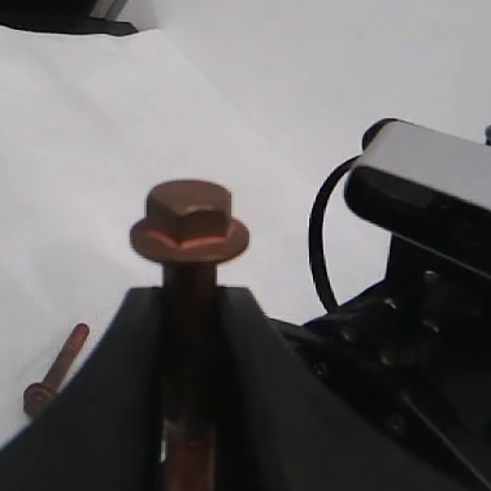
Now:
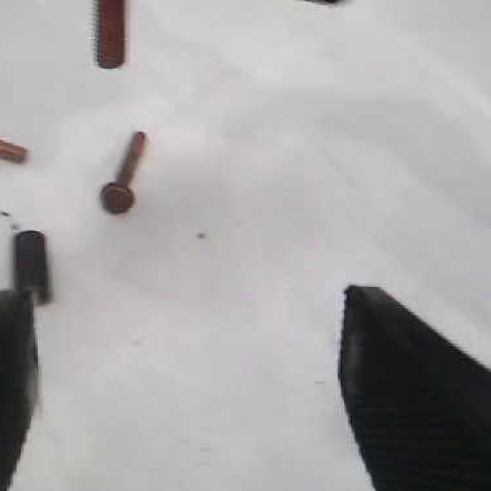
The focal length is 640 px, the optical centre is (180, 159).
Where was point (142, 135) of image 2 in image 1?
[85, 328]
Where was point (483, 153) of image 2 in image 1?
hidden
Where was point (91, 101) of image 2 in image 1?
[37, 288]
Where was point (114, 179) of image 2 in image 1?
[42, 379]
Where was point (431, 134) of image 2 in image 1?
hidden
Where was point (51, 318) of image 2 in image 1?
out of view
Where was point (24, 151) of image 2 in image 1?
out of view
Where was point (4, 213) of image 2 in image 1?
out of view
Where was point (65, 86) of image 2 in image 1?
[13, 268]
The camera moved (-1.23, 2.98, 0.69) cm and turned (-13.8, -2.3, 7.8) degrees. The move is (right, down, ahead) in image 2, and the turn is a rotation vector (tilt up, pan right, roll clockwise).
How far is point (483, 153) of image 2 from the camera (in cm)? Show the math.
Same point in image 1: hidden, so can't triangulate
Depth ≈ 63.4 cm
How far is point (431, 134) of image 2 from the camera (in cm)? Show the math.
Same point in image 1: hidden, so can't triangulate
Depth ≈ 61.4 cm
